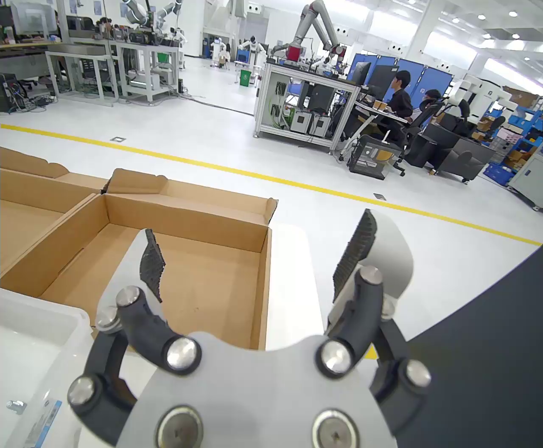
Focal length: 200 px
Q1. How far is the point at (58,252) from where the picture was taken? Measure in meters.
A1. 0.298 meters

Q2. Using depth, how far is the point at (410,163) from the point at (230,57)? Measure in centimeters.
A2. 583.2 centimeters

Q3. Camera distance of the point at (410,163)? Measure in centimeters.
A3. 347.2 centimeters

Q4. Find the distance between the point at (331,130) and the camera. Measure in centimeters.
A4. 296.2 centimeters

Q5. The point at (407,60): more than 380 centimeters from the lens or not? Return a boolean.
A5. true

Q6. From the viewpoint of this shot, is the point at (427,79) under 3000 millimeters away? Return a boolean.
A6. false

